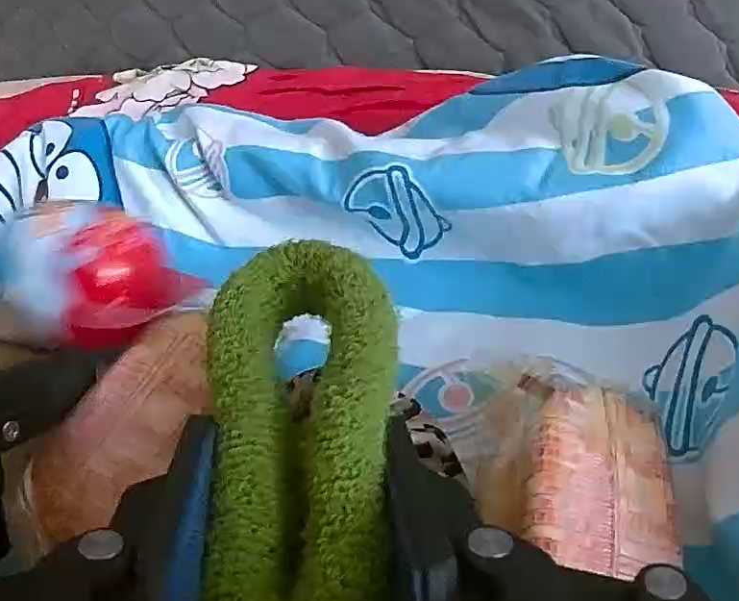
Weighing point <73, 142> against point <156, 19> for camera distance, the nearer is point <73, 142>.
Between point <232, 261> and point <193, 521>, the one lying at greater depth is point <232, 261>.
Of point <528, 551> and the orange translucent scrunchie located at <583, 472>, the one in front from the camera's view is point <528, 551>.
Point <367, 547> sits 91 mm from the camera.
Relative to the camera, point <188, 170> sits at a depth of 221 mm.
